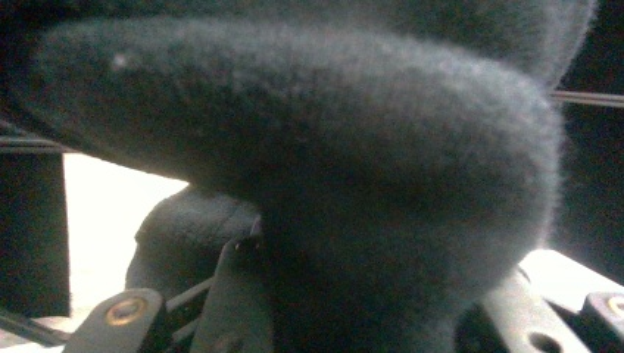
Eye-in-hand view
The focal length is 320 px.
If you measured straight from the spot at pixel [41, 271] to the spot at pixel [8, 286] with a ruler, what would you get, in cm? Around 9.7 cm.
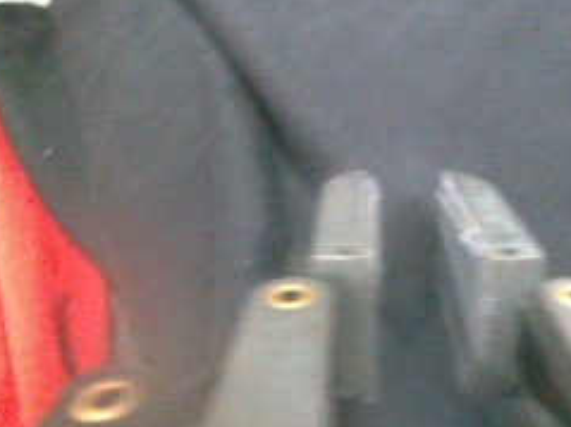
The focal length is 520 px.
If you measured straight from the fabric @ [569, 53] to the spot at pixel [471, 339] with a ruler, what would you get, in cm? Around 9.8 cm.
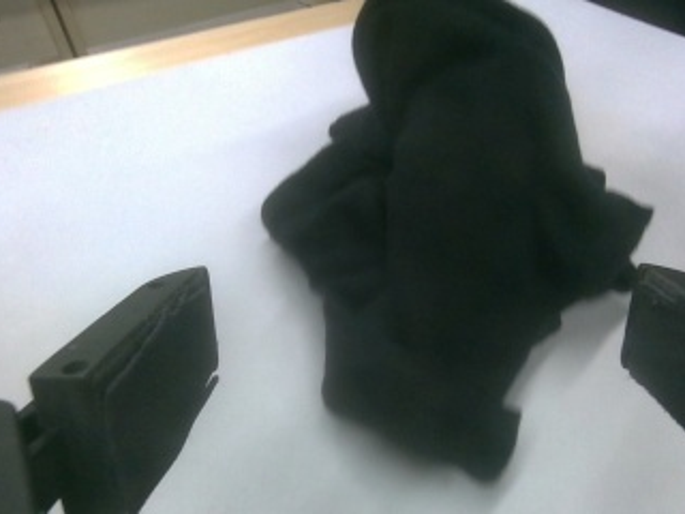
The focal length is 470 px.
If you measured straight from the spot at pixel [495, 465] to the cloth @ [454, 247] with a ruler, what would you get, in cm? Around 7.4 cm.
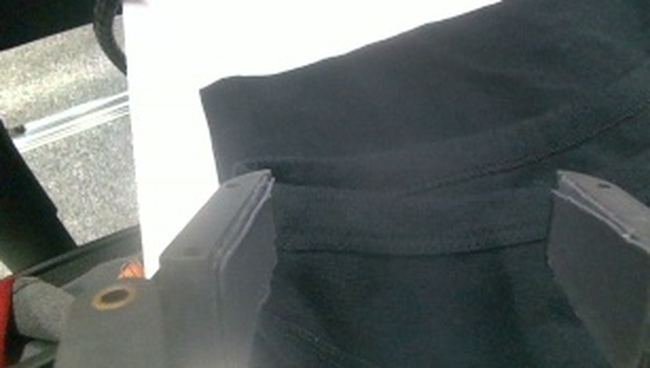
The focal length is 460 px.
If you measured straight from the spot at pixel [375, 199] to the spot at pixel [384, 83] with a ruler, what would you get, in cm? Around 6.2 cm.
